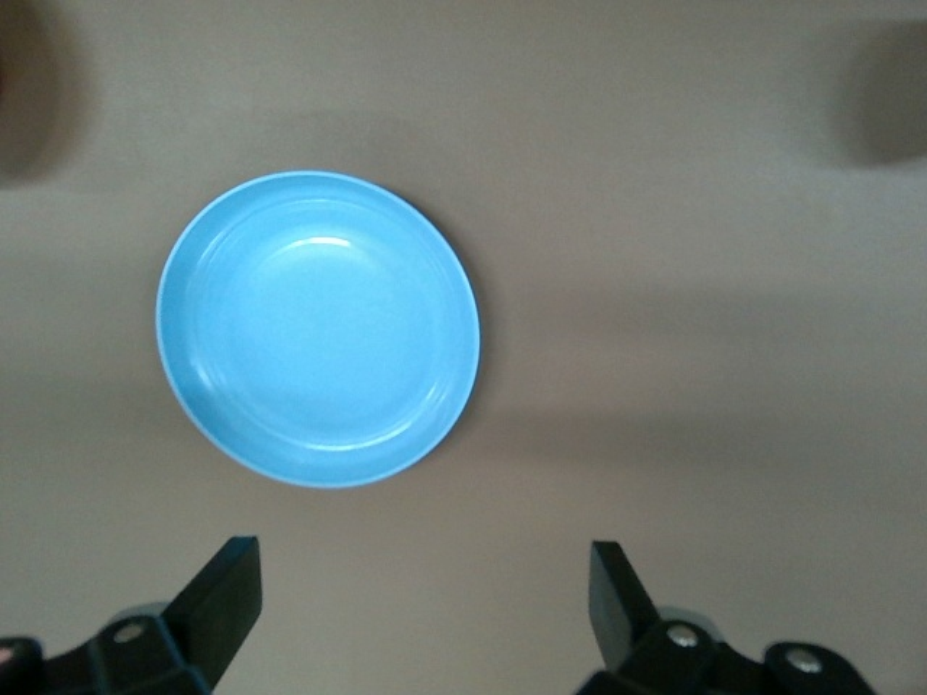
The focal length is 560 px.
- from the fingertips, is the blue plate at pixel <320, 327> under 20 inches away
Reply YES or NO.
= YES.
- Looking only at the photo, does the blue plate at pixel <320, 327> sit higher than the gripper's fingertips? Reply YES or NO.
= YES.
